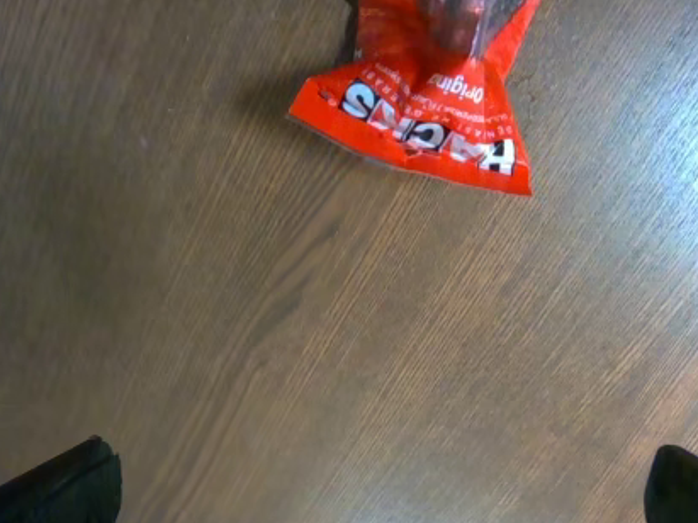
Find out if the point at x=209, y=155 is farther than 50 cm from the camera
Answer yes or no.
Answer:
no
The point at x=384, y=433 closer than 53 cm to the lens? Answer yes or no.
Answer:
yes
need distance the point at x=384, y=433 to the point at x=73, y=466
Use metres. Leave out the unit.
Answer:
0.274
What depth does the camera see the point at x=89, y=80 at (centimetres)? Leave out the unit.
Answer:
30.3
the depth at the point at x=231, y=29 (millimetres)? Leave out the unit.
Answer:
288
